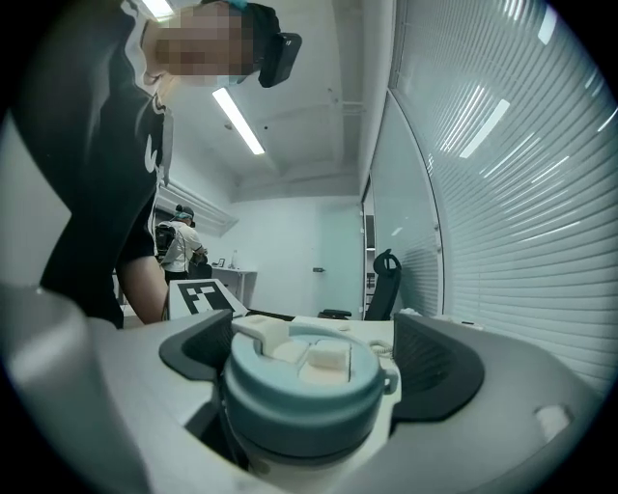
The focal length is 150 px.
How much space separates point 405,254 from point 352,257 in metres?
1.639

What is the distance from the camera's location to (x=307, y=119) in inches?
80.49

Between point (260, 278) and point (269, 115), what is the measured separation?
9.954ft

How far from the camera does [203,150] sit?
2.275 meters

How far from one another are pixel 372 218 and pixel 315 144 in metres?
1.888

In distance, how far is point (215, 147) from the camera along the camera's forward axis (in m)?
2.410

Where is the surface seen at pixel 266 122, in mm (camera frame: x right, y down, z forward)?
(-810, -2210, 2064)

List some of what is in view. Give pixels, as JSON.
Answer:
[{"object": "lid", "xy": [304, 386]}]

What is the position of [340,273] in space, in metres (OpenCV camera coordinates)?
(0.508, 0.485, 2.517)

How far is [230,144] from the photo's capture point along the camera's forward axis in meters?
2.411

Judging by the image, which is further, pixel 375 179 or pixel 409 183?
pixel 375 179

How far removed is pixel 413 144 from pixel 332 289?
2310 mm

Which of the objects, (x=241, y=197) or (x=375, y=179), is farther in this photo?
(x=241, y=197)

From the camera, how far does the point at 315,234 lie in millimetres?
2750

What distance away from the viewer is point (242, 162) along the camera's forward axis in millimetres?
2974

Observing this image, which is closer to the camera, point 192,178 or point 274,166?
point 192,178

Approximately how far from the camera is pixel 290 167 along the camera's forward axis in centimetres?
323.4

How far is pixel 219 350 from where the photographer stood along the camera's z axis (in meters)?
0.062
